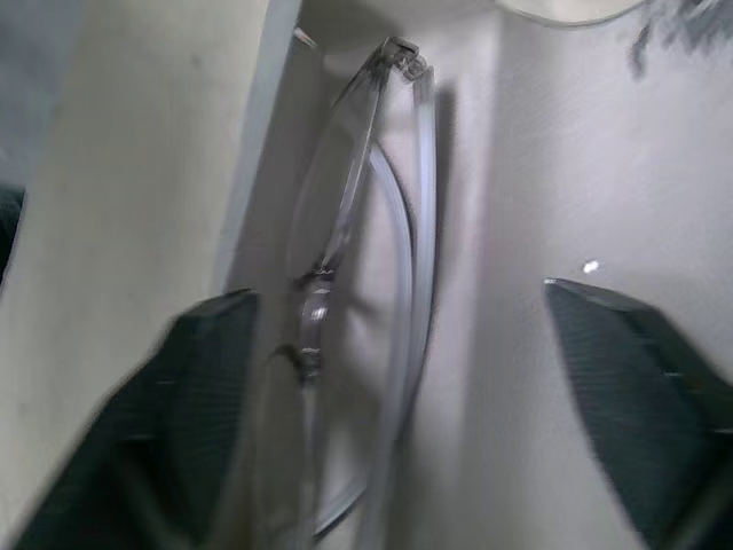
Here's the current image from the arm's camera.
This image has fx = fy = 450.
Which has more distance from the camera: the spot at pixel [653, 524] or the spot at pixel [312, 463]?
The spot at pixel [312, 463].
Quick one: depth of the spot at pixel [543, 94]? Use centimetres. Roughly is fine.
~10 centimeters.
what is distance of the spot at pixel [293, 380] to the camera
Use centimetres. Roughly is fine.
~10 centimeters.
distance camera the spot at pixel [432, 425]
Use centimetres. Roughly is fine.
~10 centimeters.
Please determine how far apart the spot at pixel [440, 414] and the spot at pixel [653, 524] are. Use centimetres. Roughly is fine.
~4 centimeters.
